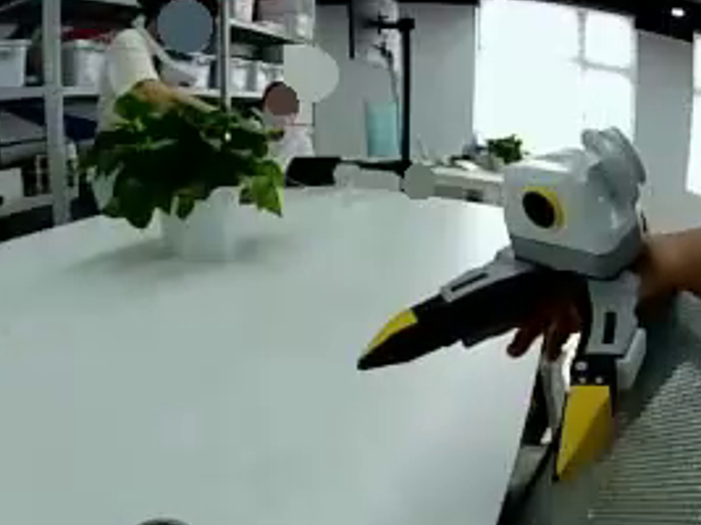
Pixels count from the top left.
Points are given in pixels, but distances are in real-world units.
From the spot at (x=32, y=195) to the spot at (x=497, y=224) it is 2.31 m.
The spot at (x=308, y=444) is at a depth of 0.41 m.
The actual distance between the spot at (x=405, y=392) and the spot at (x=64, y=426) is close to 0.31 m.
